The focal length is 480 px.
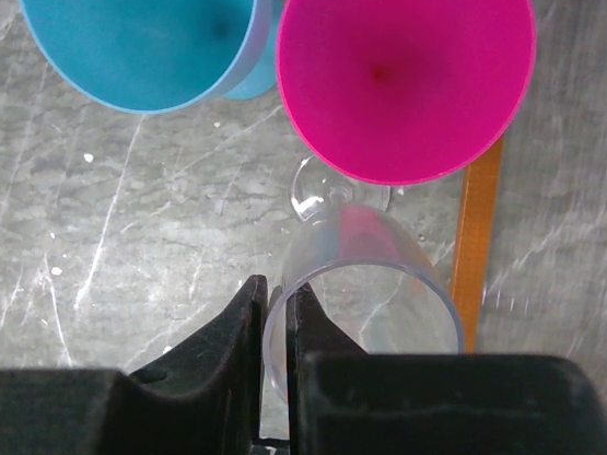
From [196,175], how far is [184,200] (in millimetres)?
21

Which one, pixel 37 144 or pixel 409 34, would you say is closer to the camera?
pixel 409 34

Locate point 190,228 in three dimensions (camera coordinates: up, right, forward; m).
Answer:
(0.000, -0.082, 0.346)

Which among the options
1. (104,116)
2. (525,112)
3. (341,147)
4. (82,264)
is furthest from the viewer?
(82,264)

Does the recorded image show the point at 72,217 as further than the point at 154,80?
Yes

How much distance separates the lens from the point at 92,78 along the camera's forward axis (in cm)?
16.7

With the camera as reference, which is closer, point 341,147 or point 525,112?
point 341,147

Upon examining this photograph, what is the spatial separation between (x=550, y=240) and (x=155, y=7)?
0.286m

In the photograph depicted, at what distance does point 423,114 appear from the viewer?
187 mm

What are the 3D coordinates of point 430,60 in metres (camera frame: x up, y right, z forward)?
(0.069, 0.052, 0.196)

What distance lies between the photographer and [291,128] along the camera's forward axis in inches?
12.70

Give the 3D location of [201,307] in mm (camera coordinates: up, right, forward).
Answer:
(-61, -78, 362)

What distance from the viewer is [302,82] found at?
161mm

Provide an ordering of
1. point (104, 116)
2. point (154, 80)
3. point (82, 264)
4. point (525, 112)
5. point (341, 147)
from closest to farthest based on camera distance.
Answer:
point (341, 147)
point (154, 80)
point (525, 112)
point (104, 116)
point (82, 264)

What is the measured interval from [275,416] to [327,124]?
288mm

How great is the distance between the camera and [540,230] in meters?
0.328

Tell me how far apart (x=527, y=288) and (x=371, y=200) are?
5.08 inches

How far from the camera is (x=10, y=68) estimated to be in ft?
1.066

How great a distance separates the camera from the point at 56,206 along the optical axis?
34.9 cm

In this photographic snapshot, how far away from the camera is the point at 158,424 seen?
1.80 inches

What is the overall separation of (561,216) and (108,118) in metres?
0.320

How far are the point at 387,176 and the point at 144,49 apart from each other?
121 millimetres

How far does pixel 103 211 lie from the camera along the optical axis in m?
0.347
